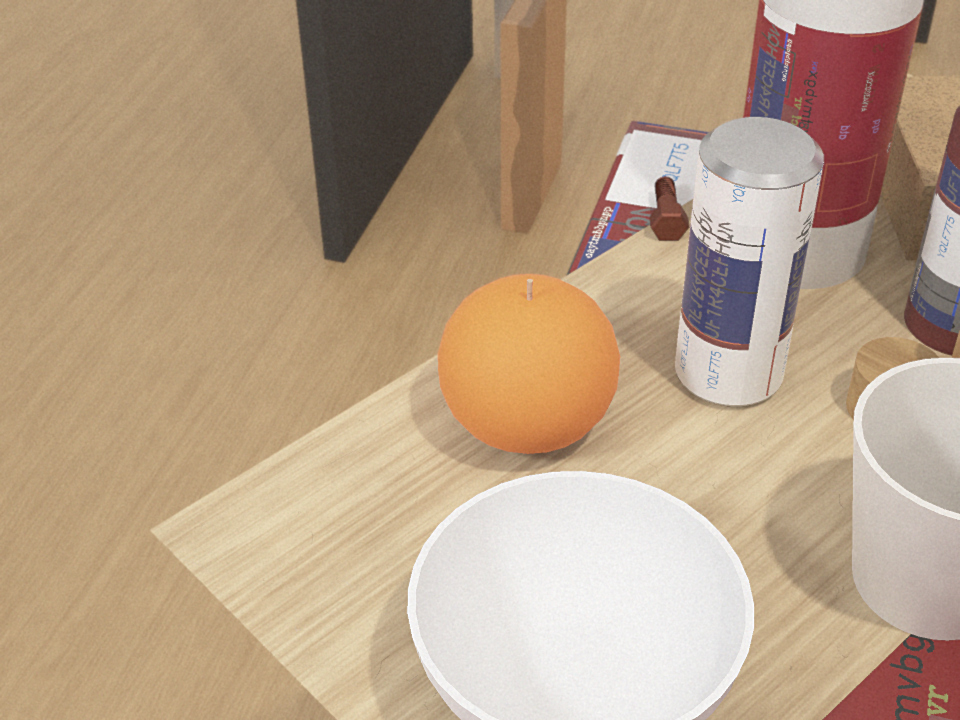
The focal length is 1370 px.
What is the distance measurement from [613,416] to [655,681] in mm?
155

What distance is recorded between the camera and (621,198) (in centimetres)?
79.0

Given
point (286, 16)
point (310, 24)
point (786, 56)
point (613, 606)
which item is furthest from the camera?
point (286, 16)

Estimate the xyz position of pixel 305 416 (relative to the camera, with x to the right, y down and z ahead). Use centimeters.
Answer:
(-24.5, 7.9, 192.3)

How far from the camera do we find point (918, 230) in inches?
28.69

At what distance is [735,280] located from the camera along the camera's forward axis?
605mm

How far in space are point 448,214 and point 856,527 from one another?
1.764 meters

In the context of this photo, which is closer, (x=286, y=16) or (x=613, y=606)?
(x=613, y=606)

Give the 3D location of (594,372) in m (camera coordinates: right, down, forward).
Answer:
(0.050, 0.005, 0.597)

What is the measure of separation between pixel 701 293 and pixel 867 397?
4.20 inches

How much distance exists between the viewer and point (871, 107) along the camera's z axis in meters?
0.655

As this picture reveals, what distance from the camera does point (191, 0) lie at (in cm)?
285.4

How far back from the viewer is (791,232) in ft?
1.933

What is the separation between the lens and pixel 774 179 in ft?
1.871

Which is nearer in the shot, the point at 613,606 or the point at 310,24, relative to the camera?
the point at 613,606

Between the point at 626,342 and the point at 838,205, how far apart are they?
0.417 feet

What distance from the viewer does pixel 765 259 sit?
23.43 inches
